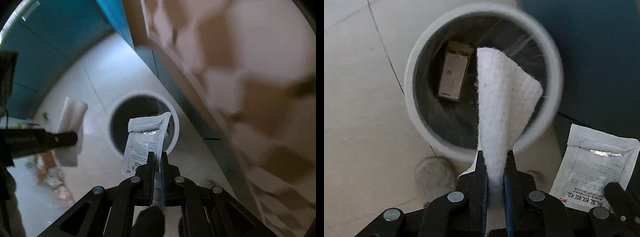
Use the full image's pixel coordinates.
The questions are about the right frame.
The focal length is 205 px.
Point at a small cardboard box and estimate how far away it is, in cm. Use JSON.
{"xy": [454, 72], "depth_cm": 43.6}
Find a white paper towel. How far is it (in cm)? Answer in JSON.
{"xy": [501, 102], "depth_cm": 12.0}
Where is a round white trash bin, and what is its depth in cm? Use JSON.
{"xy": [421, 61], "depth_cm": 26.4}
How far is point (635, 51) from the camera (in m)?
0.204
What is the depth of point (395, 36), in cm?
45.9
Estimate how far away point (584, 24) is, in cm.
28.0
